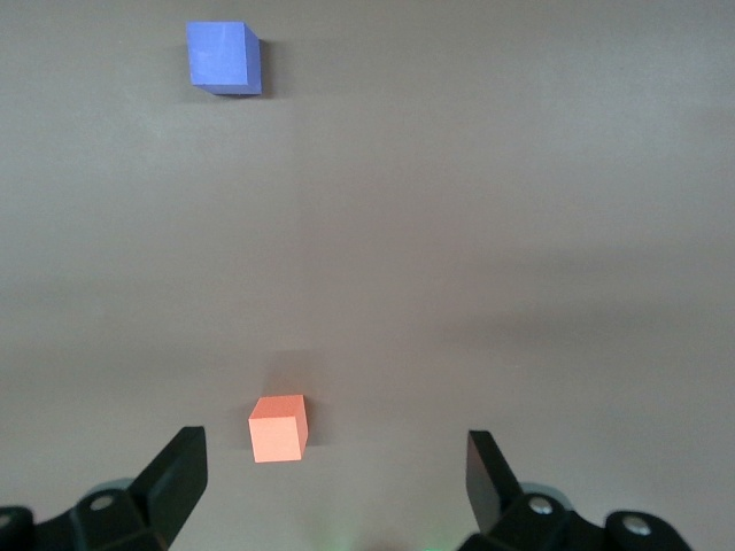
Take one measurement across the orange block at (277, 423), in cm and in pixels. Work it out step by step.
Actual size: about 8.3 cm
Edges: (276, 396), (279, 460)
Size in the image = sqrt((279 - 276)^2 + (460 - 396)^2) = 64 px
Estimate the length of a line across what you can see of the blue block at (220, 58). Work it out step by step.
Actual size: about 7.5 cm
Edges: (190, 58), (260, 58)
Size in the image = 260 - 190 = 70 px
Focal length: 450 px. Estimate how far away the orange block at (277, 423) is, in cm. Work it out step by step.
Depth = focal length * actual size / size in the image = 450 * 8.3 / 64 = 58.4 cm
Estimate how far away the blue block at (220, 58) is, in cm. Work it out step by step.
Depth = focal length * actual size / size in the image = 450 * 7.5 / 70 = 48.2 cm
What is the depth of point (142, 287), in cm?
57.8
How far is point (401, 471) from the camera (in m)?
0.644
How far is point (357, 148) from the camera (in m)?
0.537
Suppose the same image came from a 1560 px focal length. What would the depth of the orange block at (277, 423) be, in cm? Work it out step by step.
Depth = focal length * actual size / size in the image = 1560 * 8.3 / 64 = 202.3 cm
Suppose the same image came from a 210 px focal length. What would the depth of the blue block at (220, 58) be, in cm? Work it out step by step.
Depth = focal length * actual size / size in the image = 210 * 7.5 / 70 = 22.5 cm
